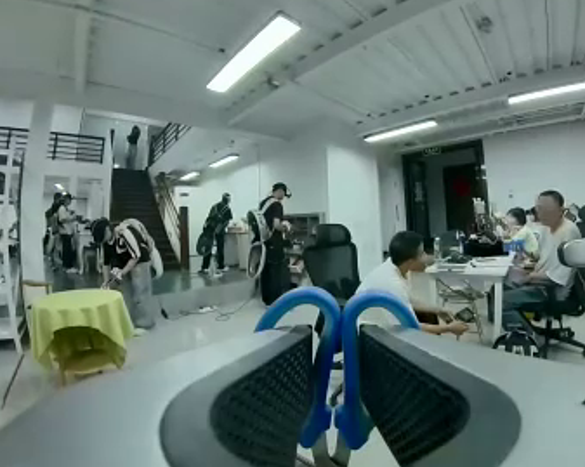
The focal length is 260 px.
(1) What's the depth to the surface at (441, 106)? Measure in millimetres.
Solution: 3009 millimetres.
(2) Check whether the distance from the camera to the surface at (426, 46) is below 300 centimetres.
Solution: Yes
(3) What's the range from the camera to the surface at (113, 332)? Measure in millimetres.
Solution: Roughly 1474 millimetres from the viewpoint.
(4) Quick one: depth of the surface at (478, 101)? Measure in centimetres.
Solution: 262.1 centimetres.
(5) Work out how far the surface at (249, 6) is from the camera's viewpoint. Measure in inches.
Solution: Approximately 63.6 inches.
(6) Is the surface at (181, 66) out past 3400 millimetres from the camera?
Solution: No
